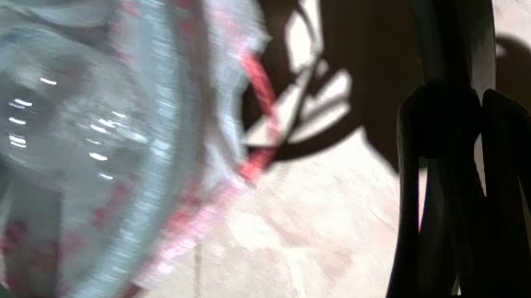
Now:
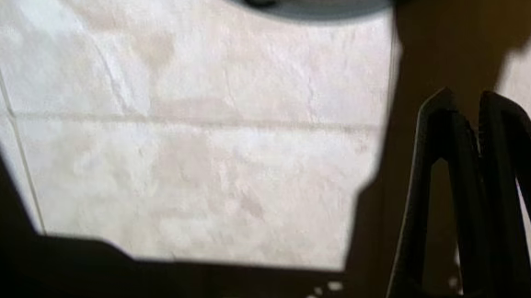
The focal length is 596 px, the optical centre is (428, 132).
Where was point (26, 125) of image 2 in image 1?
out of view
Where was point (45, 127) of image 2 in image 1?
out of view
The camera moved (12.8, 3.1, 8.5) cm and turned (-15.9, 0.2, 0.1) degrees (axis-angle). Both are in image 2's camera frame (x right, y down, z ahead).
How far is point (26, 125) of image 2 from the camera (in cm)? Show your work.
Match in image 1: out of view, so can't triangulate
Depth ≈ 49.1 cm
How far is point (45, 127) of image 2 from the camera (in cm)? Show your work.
Match in image 1: out of view, so can't triangulate
Depth ≈ 49.3 cm
